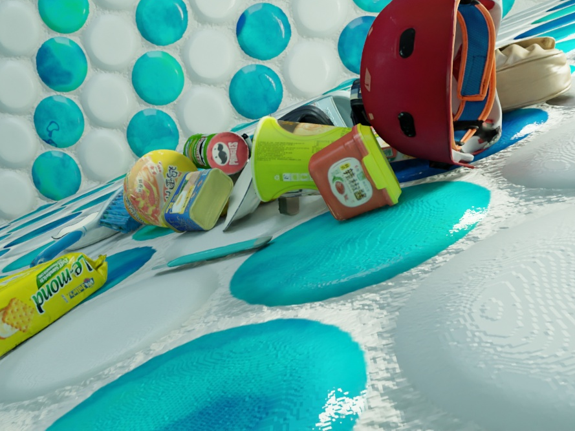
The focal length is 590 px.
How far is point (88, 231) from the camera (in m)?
1.292
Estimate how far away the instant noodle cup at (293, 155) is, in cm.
75.4
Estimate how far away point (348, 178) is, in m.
0.622
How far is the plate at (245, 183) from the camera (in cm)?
87.7
